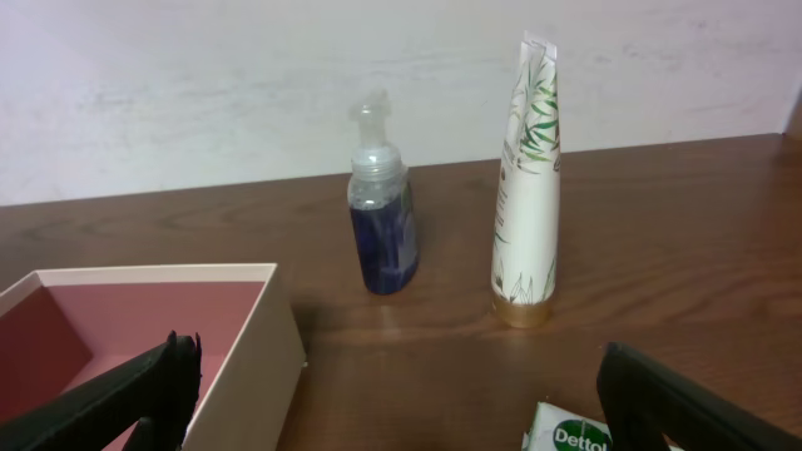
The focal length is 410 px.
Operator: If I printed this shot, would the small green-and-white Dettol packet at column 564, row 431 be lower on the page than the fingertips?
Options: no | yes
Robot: yes
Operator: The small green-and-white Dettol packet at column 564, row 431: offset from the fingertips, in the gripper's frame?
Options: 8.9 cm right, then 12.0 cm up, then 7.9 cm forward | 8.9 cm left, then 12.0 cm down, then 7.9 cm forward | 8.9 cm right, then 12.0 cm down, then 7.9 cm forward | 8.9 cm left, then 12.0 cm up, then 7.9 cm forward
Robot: 8.9 cm right, then 12.0 cm down, then 7.9 cm forward
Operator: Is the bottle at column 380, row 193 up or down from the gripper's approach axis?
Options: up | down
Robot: down
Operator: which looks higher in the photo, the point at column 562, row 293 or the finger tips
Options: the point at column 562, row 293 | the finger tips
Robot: the point at column 562, row 293
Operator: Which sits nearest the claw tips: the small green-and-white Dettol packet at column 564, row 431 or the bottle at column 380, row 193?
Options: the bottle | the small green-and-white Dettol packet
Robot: the small green-and-white Dettol packet
